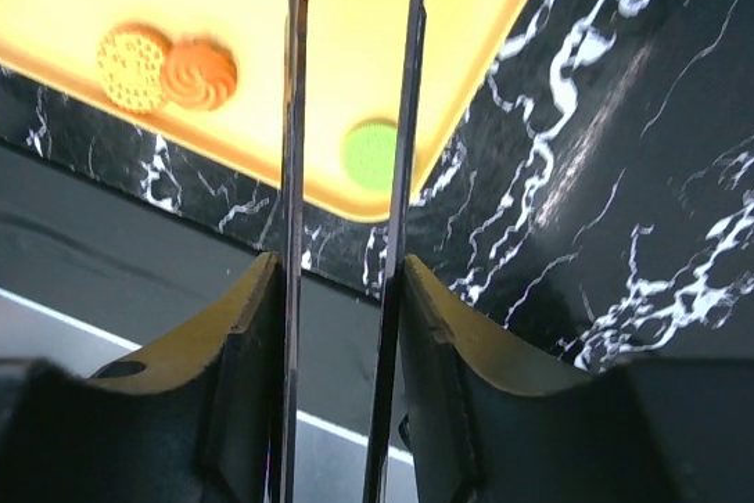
The estimated depth of the orange cookie seen at (132, 51) from the camera is 30.3 centimeters.
The breadth of the orange cookie seen at (132, 51) is about 3.7 centimeters.
